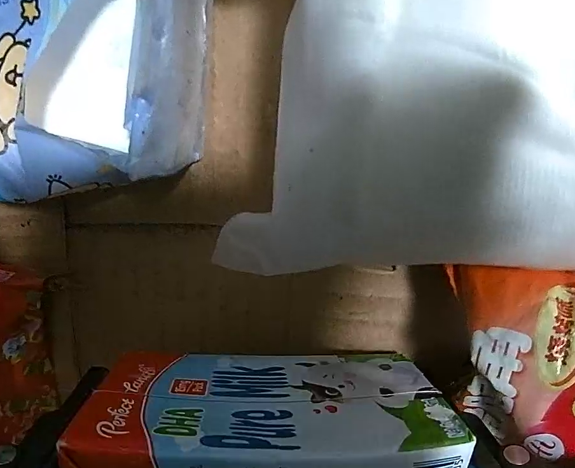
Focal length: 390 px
What's the distance from my viewpoint to the spot at (x=144, y=225)?
=> 0.114 m
The spot at (x=412, y=447) or the spot at (x=239, y=309): which one is farther away from the camera?
=> the spot at (x=239, y=309)
Distance from the spot at (x=239, y=309) to the spot at (x=312, y=390)?
=> 0.035 m
I'm trying to figure out if the spot at (x=320, y=293) or the spot at (x=312, y=390) is closer to the camera. Which?
=> the spot at (x=312, y=390)
Say the depth of the spot at (x=277, y=337).
=> 0.117 m
Distance of the spot at (x=320, y=293) relative to the spot at (x=277, y=337)?
=> 0.019 m
How far off is the spot at (x=175, y=198) from whoever took this picture?
=> 0.112 m
